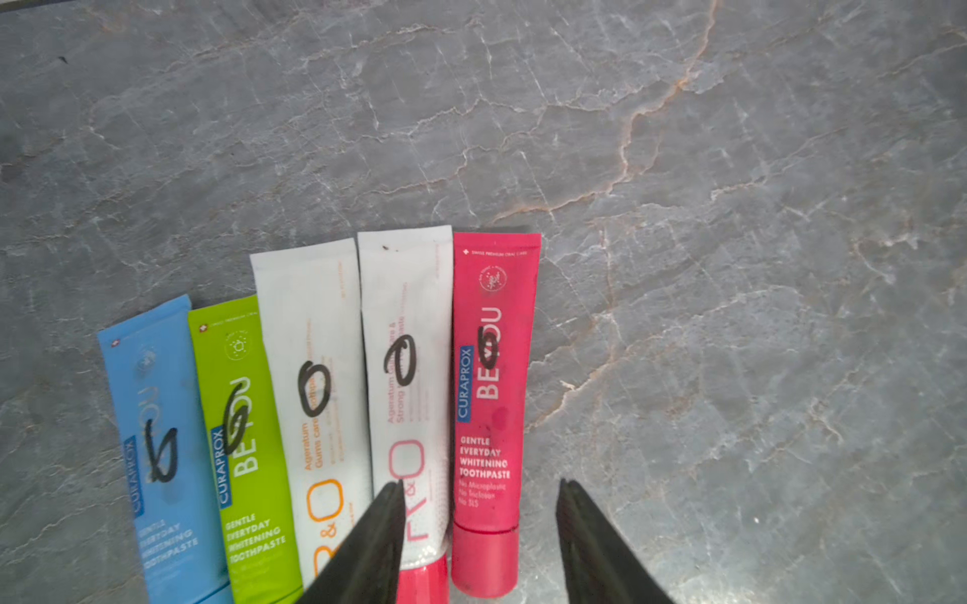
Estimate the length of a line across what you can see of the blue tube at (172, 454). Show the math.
Actual size: about 3.7 cm
Edges: (123, 461), (208, 449)
Size in the image = sqrt((208 - 123)^2 + (461 - 449)^2) = 86 px
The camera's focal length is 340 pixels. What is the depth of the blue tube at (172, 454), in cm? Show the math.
Distance = focal length * actual size / size in the image = 340 * 3.7 / 86 = 14.6 cm
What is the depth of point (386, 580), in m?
0.080
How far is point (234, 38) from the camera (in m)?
0.211
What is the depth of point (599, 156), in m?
0.196
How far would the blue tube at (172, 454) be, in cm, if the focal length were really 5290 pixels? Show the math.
Distance = focal length * actual size / size in the image = 5290 * 3.7 / 86 = 227.6 cm
